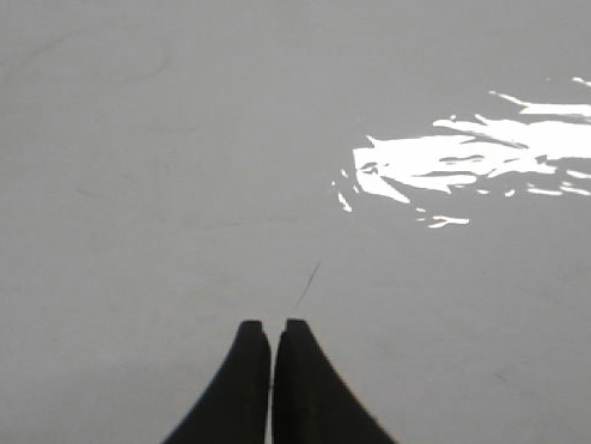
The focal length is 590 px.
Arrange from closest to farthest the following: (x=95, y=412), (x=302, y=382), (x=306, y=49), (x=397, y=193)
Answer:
(x=302, y=382), (x=95, y=412), (x=397, y=193), (x=306, y=49)

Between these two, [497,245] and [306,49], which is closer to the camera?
[497,245]

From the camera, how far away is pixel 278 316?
0.20 metres

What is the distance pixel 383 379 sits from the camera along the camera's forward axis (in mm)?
188

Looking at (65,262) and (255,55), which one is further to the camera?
(255,55)

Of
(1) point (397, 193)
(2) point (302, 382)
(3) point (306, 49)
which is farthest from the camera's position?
(3) point (306, 49)

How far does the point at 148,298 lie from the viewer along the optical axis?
20.4 cm

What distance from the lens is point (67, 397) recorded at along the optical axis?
0.636 ft

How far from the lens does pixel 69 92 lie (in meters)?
0.24

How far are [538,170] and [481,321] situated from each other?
0.06 metres

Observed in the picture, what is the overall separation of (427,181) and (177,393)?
0.368 ft

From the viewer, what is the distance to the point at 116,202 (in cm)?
21.9

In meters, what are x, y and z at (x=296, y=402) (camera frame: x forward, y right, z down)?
(0.085, 0.000, 0.025)

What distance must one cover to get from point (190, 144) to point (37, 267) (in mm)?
72

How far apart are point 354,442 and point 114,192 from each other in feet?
0.55

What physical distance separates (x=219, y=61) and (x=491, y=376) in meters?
0.15

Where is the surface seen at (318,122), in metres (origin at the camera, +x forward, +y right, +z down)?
(0.225, 0.009, -0.038)

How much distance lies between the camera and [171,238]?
212mm

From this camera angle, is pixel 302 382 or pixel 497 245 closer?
pixel 302 382

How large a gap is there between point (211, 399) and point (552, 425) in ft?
0.44

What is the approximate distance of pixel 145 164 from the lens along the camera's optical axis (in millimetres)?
224

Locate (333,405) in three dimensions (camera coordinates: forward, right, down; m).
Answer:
(0.084, 0.005, 0.025)

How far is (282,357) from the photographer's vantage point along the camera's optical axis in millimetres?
98
